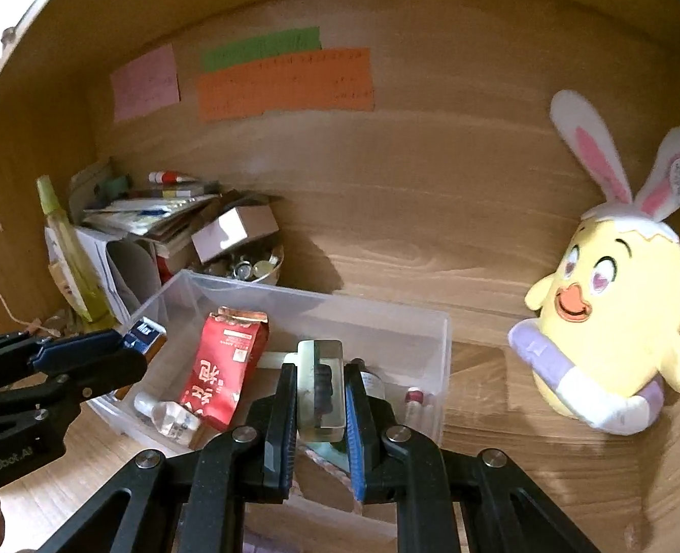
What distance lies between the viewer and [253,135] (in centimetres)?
31.9

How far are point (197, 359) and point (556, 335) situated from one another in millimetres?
304

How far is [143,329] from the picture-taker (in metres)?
0.153

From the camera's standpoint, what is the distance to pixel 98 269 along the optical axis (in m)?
0.294

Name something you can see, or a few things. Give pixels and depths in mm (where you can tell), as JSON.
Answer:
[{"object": "yellow plush chick", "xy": [611, 315]}, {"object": "purple tube", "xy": [268, 551], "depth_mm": 130}, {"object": "pale translucent block", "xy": [318, 392], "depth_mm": 103}, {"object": "small clear bottle", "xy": [167, 417]}, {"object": "red packet", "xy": [225, 366], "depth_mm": 245}]

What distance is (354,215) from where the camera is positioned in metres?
0.337

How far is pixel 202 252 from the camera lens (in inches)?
12.75

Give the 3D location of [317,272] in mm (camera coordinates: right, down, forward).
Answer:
(-28, -4, 389)

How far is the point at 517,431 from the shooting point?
211 millimetres

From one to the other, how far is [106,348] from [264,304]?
0.510ft

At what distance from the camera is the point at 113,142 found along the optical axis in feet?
1.223

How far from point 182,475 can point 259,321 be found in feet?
0.687

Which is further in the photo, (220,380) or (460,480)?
(220,380)

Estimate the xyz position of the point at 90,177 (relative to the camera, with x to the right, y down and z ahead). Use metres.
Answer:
(-0.369, -0.158, 0.343)

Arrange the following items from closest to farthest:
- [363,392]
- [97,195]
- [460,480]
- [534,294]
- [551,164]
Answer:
[460,480], [363,392], [551,164], [534,294], [97,195]

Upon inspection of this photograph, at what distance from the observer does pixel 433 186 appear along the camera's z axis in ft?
0.958

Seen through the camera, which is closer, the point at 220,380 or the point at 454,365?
the point at 220,380

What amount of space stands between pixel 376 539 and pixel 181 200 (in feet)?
1.159
